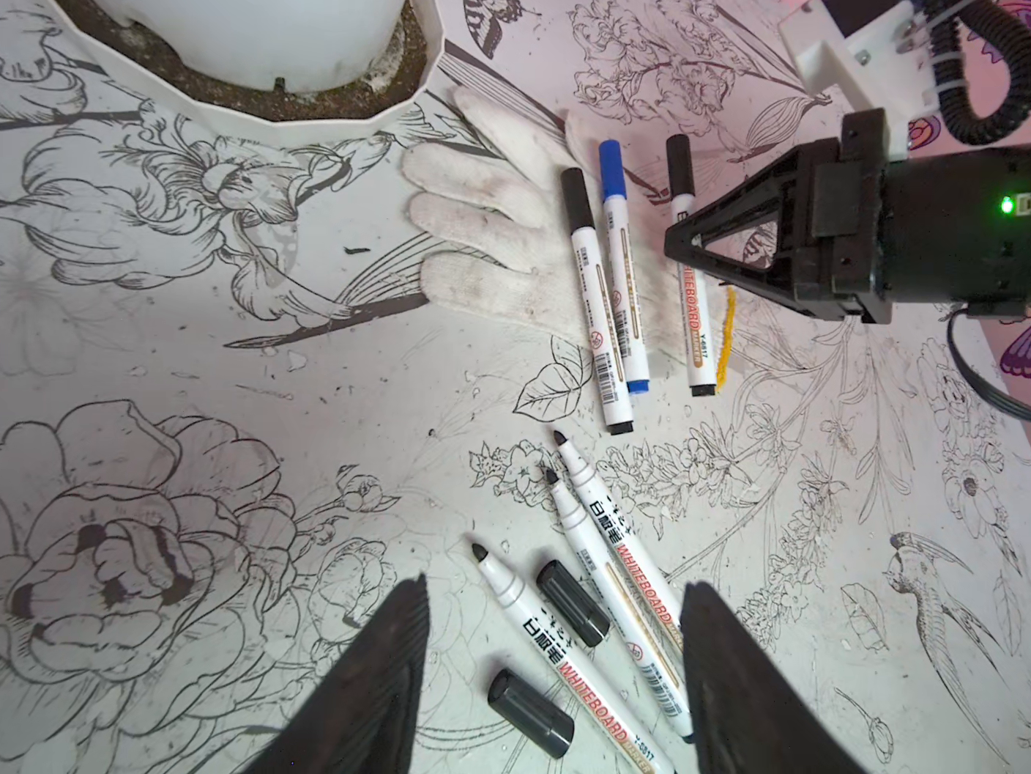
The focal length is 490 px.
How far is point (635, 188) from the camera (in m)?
0.33
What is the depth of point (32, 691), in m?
0.14
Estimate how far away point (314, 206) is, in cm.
21.5
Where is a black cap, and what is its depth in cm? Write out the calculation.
Pixel: (516, 700)
Edge pixels: (492, 681), (570, 744)
Span in pixels = sqrt((570 - 492)**2 + (744 - 681)**2) = 100 px
Real span ~ 3.7 cm
Distance from the camera = focal length * real span / span in pixels = 490 * 3.7 / 100 = 18.1 cm
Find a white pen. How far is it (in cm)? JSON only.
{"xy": [520, 602], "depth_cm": 19.5}
